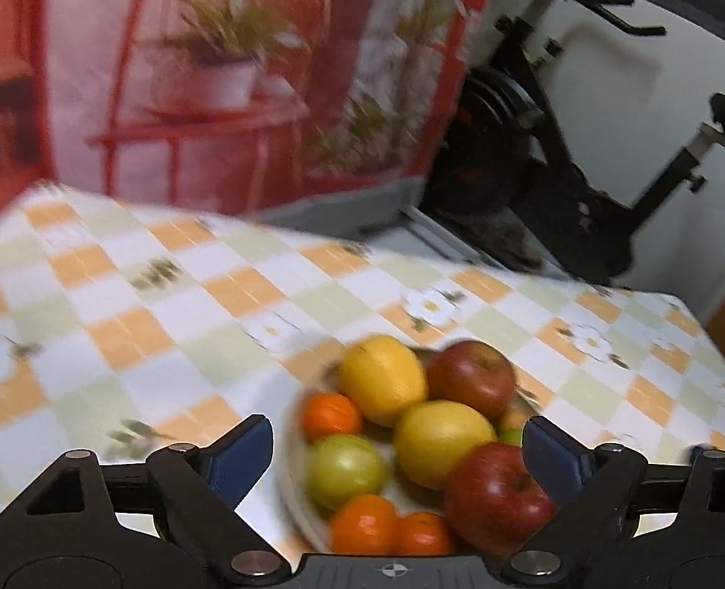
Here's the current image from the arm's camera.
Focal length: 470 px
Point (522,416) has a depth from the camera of 32.1 centimetres.
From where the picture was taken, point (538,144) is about 124.8 centimetres away.
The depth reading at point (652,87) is 113.0 centimetres.
